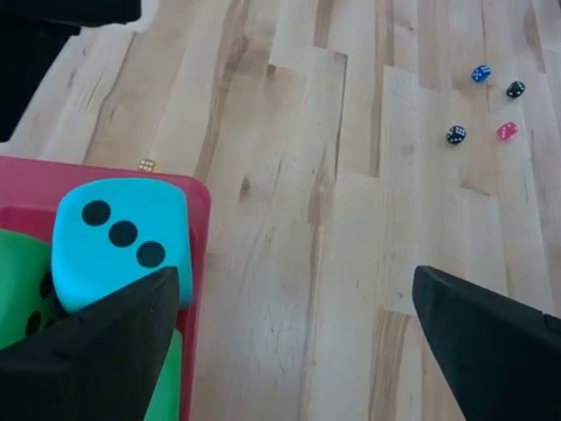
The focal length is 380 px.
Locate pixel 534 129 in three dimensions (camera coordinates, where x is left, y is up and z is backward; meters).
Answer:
(-0.298, 0.095, -0.454)

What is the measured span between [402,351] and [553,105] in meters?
0.38

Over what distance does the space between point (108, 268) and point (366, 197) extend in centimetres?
24.3

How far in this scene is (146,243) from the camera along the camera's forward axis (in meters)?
0.22

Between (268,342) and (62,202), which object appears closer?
(62,202)

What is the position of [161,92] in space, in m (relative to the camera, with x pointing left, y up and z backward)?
(0.117, 0.116, -0.369)

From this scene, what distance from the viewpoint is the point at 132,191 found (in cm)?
23.6

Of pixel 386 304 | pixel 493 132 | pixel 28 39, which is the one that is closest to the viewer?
pixel 28 39

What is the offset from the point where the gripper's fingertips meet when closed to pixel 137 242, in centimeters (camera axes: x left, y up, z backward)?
(9.1, 0.1, -11.3)

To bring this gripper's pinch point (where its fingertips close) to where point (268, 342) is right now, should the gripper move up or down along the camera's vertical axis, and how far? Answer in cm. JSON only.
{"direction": "down", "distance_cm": 8.3}

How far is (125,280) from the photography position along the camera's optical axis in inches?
8.39

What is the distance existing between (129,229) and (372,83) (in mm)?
323

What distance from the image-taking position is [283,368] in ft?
0.95

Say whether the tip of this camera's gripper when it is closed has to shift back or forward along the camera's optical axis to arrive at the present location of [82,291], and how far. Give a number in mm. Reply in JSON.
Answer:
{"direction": "forward", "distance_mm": 98}

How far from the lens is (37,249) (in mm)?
221

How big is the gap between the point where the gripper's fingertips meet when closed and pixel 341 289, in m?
0.23

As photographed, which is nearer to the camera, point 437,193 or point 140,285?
point 140,285

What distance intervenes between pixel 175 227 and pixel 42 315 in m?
0.10

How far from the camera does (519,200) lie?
15.95 inches

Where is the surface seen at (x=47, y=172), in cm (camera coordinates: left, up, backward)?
(16.5, 2.7, -26.0)

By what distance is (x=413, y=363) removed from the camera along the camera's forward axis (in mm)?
313

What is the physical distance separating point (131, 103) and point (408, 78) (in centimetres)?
30.9

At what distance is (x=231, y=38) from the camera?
41.6 cm

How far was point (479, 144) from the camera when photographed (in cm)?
42.7

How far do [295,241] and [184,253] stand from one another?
128 millimetres

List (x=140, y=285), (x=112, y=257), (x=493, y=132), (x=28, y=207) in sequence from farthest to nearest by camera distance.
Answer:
(x=493, y=132) > (x=28, y=207) > (x=112, y=257) > (x=140, y=285)

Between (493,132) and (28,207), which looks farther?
(493,132)
